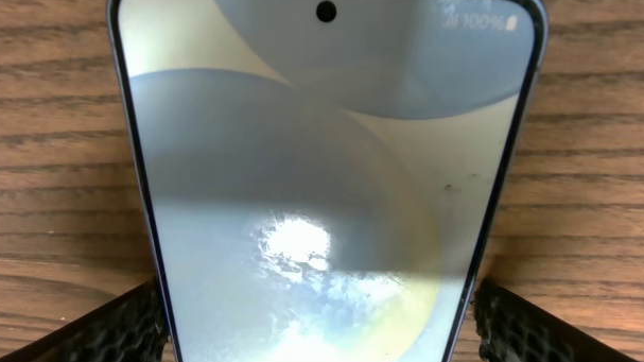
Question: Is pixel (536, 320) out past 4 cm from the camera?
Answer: yes

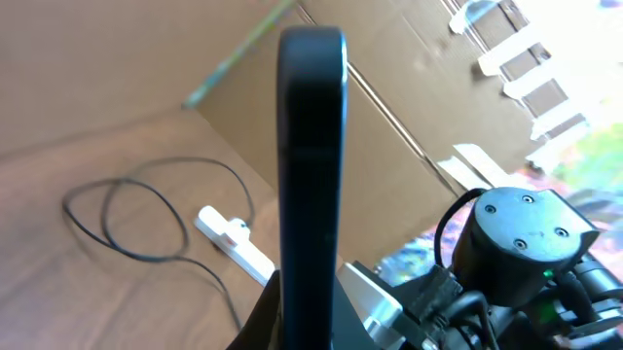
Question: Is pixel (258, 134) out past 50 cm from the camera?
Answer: yes

